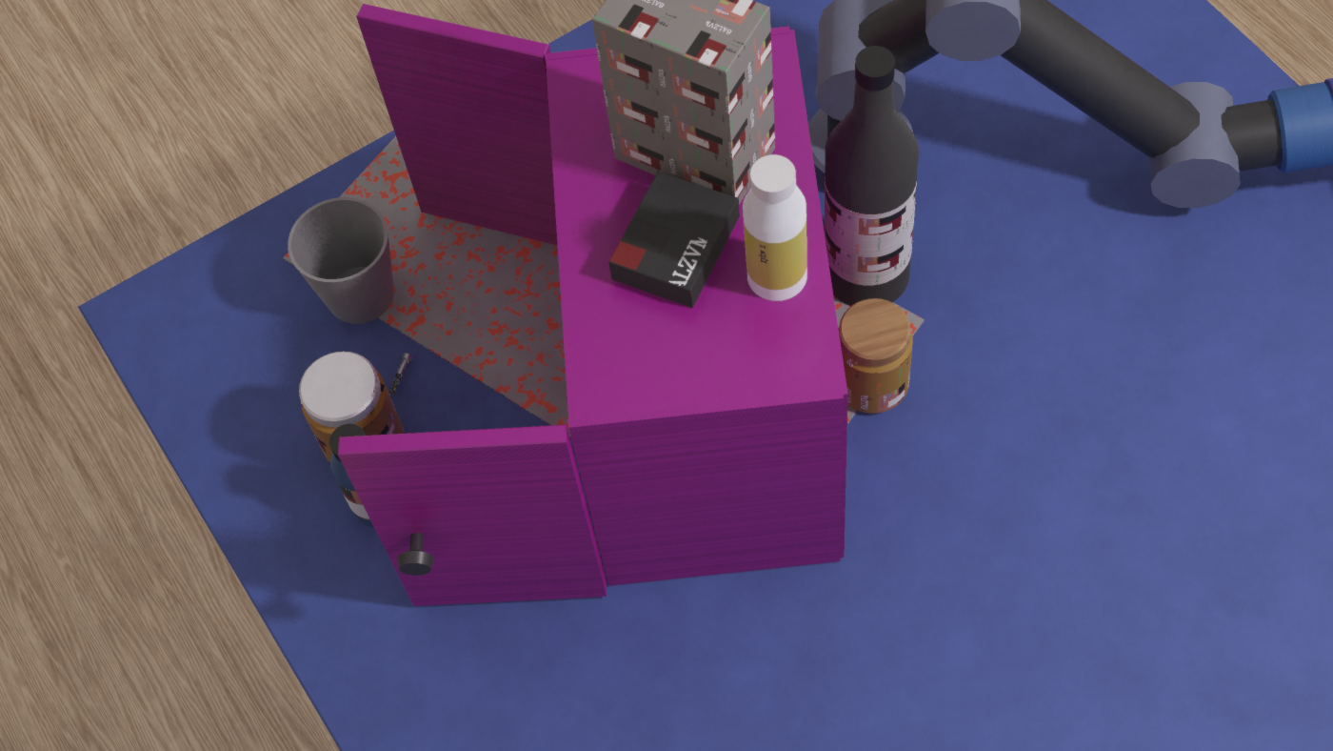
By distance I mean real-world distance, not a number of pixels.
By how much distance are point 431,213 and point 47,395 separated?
1.23 meters

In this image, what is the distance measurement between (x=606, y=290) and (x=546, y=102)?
234mm

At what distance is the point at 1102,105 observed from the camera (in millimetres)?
1588

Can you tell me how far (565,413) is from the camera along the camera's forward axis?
1.64 meters

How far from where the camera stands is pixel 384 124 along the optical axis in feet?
9.67

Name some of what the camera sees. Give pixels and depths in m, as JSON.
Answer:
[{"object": "bottle", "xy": [775, 230], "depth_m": 1.273}, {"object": "bolt", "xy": [400, 372], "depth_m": 1.668}]

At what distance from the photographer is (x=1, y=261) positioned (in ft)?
9.42

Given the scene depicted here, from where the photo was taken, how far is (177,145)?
295.6cm

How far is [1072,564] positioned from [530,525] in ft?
1.48

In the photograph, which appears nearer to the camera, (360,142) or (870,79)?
(870,79)

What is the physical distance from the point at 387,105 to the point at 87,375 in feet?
4.34

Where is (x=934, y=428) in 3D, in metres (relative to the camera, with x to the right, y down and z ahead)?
(0.229, 0.045, 1.612)

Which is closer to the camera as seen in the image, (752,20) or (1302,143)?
(752,20)

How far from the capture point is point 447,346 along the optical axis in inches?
66.34

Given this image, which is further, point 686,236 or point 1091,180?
point 1091,180

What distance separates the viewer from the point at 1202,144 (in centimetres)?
161.0

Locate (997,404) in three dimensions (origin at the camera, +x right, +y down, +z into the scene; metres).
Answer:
(0.284, 0.025, 1.619)

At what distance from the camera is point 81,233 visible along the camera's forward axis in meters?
2.89
